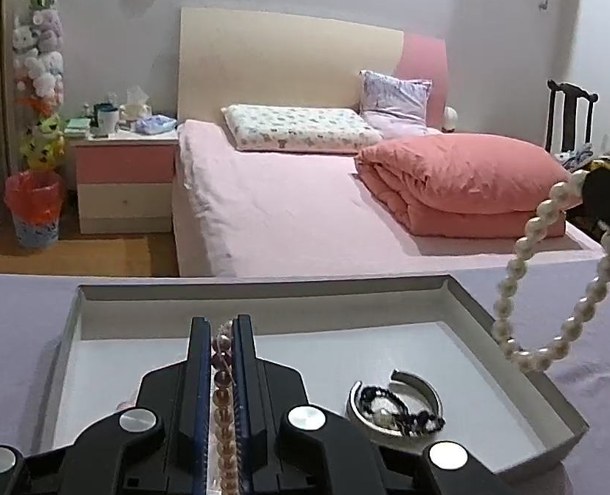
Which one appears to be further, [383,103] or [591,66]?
[591,66]

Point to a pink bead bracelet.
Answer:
[223, 423]

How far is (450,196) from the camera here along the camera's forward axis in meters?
1.255

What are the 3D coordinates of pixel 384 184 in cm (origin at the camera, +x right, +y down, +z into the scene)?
(27.8, -21.3, 156.0)

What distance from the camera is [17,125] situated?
5.806 feet

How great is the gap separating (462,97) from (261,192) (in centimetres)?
175.0

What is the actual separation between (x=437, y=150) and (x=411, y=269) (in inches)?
18.11

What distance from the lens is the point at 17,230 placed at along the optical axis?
1.687 meters

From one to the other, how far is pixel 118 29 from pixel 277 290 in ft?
6.512

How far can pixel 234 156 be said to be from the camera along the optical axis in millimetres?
1706

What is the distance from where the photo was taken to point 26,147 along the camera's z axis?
5.782 ft

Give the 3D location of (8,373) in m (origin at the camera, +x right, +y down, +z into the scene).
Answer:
(-0.199, 0.092, 0.258)

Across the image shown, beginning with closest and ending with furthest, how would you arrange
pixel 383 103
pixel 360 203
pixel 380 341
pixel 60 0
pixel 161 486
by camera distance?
pixel 161 486 → pixel 380 341 → pixel 360 203 → pixel 60 0 → pixel 383 103

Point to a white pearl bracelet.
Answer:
(553,288)

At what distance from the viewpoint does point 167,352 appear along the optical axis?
0.315 metres

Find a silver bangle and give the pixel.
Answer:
(395,405)

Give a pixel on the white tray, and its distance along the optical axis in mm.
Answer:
[535,397], 299 mm

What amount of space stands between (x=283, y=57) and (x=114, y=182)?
3.305 feet

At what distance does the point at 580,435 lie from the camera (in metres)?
0.244

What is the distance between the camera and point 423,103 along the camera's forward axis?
231.5cm

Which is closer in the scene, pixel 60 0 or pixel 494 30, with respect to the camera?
pixel 60 0
